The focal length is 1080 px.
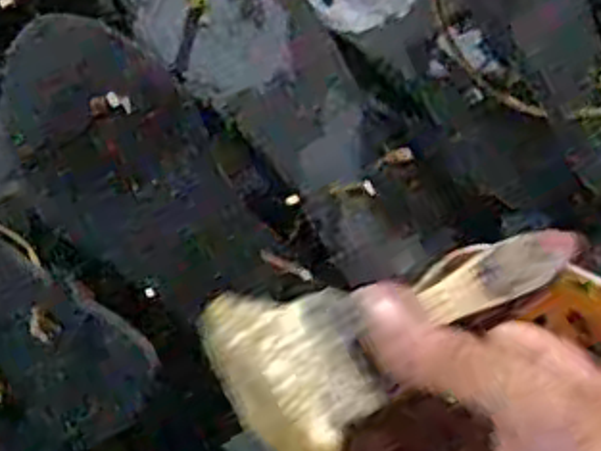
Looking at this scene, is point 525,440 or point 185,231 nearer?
point 525,440

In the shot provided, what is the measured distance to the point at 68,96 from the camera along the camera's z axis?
22.57 inches

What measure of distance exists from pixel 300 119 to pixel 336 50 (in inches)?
1.94

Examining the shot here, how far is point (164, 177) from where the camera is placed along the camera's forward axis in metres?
0.58

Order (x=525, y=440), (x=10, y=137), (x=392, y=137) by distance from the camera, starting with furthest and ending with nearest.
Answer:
(x=392, y=137) > (x=10, y=137) > (x=525, y=440)

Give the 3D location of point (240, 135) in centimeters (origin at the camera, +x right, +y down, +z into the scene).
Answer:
(-3.3, -5.0, 58.9)

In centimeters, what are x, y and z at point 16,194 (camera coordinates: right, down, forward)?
(-15.3, -1.7, 57.1)

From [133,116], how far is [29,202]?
0.239 ft

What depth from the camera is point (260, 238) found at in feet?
1.93

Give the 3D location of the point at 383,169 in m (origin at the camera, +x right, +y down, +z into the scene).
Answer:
(0.047, -0.032, 0.626)

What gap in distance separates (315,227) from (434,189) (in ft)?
0.26

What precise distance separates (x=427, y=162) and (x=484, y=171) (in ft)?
0.11

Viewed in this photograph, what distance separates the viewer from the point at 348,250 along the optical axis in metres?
0.60

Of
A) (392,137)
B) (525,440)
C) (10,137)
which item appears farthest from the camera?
(392,137)

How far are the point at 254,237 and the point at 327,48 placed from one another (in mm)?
120

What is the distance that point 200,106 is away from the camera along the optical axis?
0.58 meters

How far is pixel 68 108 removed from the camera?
574 millimetres

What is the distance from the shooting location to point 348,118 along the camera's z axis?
2.040 ft

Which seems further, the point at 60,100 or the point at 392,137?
the point at 392,137

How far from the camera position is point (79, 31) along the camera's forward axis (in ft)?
1.88

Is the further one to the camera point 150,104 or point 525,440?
point 150,104

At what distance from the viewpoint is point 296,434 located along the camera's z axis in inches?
12.67

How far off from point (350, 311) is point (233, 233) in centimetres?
24.8
